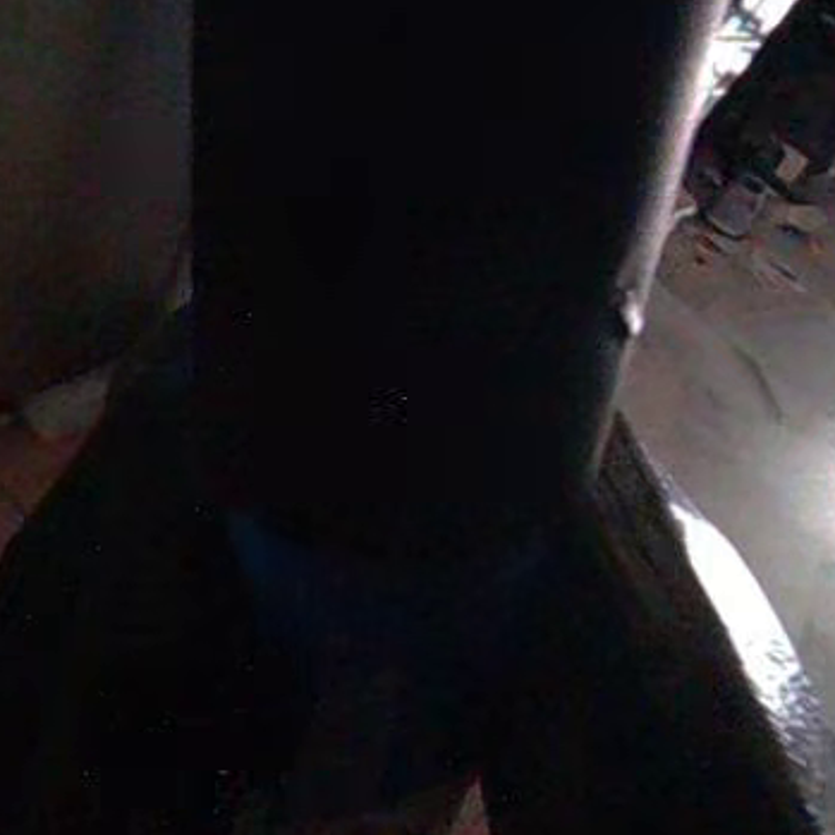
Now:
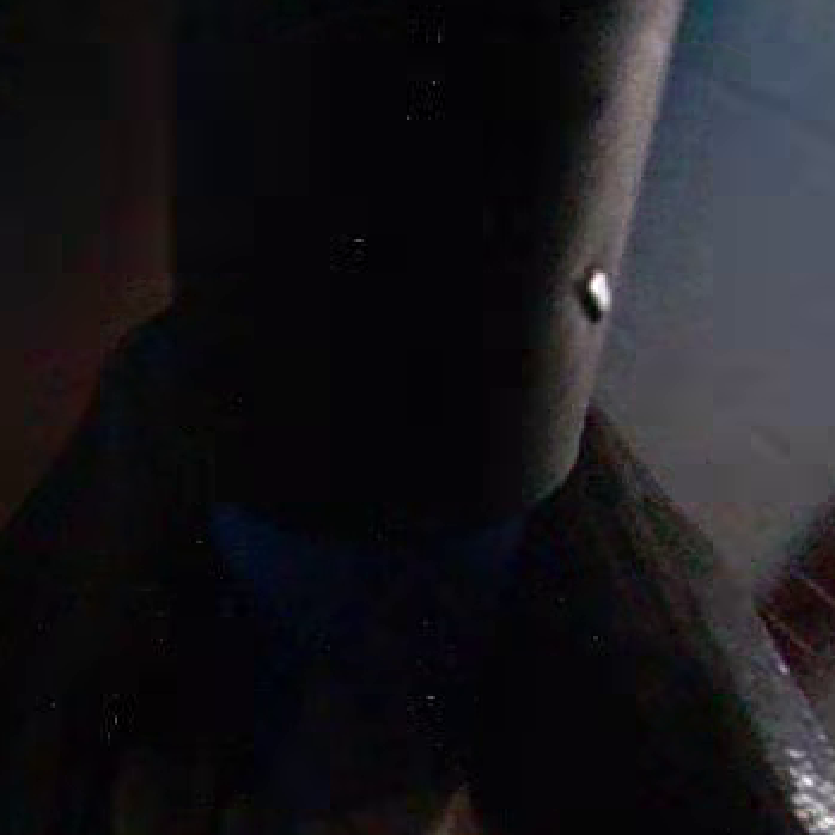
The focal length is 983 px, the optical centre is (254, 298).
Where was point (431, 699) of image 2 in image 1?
on the gripper
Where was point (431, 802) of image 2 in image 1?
on the gripper
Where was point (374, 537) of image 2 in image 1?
on the gripper
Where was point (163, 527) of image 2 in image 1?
on the gripper
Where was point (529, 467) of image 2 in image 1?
on the gripper
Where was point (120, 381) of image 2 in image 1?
on the gripper
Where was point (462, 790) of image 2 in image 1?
on the gripper
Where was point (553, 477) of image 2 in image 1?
on the gripper
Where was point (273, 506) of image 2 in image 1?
on the gripper
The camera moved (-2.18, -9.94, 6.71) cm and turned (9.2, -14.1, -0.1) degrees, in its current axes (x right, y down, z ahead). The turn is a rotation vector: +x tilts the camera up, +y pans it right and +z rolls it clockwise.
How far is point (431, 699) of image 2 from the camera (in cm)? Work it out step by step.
Match in image 1: it moves with the camera, so can't triangulate
Depth ≈ 6.8 cm
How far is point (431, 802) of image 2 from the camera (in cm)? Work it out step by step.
Match in image 1: it moves with the camera, so can't triangulate
Depth ≈ 7.0 cm
